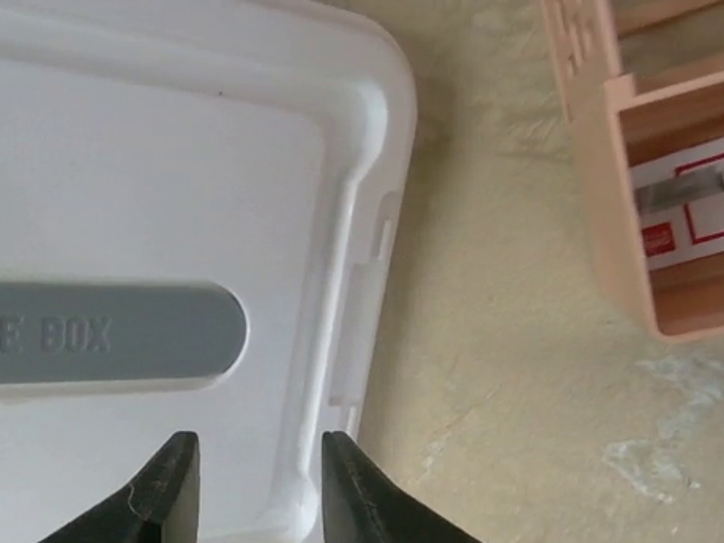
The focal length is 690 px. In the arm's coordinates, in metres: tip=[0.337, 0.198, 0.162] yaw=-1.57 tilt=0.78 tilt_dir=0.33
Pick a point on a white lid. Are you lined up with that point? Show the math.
White lid: pixel (108, 133)
Where the gripper would land if lowered vertically: (358, 363)
Gap right in the picture ≈ -0.059 m
Gap up in the picture ≈ 0.075 m
Picture right, in the arm's axes = (cos(yaw), sin(yaw)) = (cos(-1.57), sin(-1.57)) = (0.001, -1.000)
Picture up, in the arm's axes = (-sin(yaw), cos(yaw)) = (1.000, 0.001)
Move = gap right · picture right + gap up · picture up = -0.059 · (0.001, -1.000) + 0.075 · (1.000, 0.001) = (0.075, 0.059) m
Goal = tip + move = (0.337, 0.198) + (0.075, 0.059) = (0.412, 0.257) m
Distance to move = √(0.075² + 0.059²) = 0.095 m
Lined up (within 0.02 m)? 0.095 ≥ 0.02, so no
